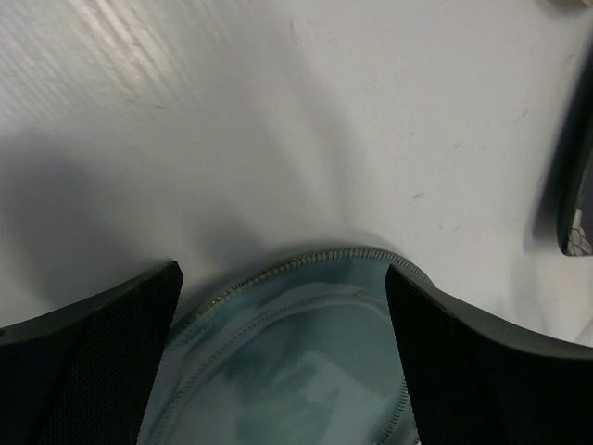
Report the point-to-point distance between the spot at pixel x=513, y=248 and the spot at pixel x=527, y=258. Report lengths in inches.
Approx. 1.1 inches
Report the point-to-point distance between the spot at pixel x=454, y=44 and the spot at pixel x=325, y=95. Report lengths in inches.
Approx. 3.4 inches
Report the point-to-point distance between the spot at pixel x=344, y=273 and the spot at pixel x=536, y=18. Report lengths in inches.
Approx. 7.7 inches
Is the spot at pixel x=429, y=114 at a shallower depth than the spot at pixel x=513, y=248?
Yep
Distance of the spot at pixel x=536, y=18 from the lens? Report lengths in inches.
Approx. 8.5 inches
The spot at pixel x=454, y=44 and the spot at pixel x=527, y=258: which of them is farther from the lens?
The spot at pixel x=527, y=258
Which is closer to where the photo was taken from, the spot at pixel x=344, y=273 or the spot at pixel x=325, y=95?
The spot at pixel x=325, y=95
